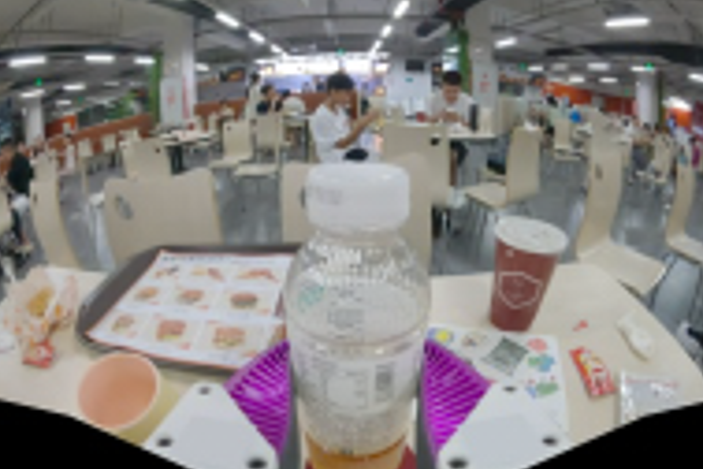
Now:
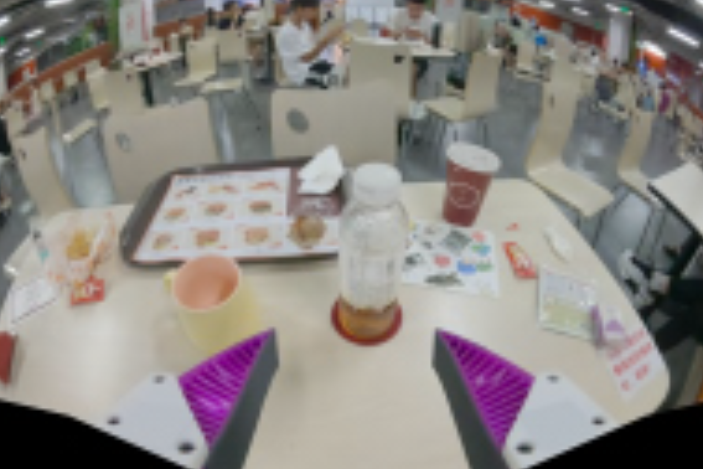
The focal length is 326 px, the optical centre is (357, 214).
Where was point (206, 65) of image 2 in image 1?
[242, 147]
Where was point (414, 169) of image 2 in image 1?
[454, 262]
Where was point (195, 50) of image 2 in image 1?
[231, 131]
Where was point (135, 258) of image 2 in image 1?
[90, 335]
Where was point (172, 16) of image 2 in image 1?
[214, 97]
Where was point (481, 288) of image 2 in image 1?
[543, 420]
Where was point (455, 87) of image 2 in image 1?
[496, 172]
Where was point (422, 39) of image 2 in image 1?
[459, 121]
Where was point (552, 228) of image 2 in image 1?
[627, 319]
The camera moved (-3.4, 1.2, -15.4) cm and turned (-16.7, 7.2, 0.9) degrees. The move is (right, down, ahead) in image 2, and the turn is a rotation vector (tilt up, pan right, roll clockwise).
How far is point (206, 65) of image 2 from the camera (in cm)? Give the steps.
In image 1: (242, 147)
Lens distortion: too large to triangulate
Estimated depth ≈ 300.7 cm
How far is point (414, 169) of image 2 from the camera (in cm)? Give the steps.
In image 1: (454, 262)
Lens distortion: small
With the camera's turn undone = (454, 262) rotated by (16.7, -7.2, -0.9) degrees = (411, 165)
Disparity in y = 165 - 169 = -4 px, too small to triangulate
Estimated depth ≈ 244.4 cm
